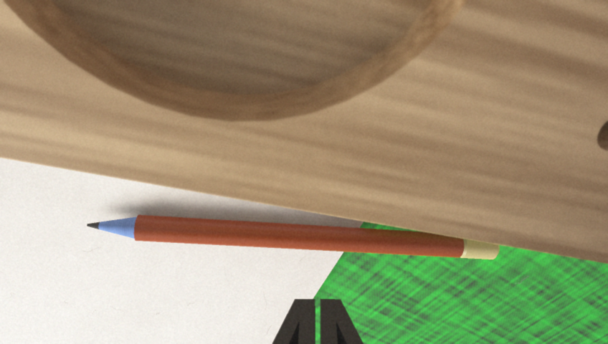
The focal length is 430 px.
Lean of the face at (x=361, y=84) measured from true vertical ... 0°
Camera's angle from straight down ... 35°
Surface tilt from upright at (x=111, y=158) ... 90°
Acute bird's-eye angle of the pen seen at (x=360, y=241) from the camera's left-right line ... 8°
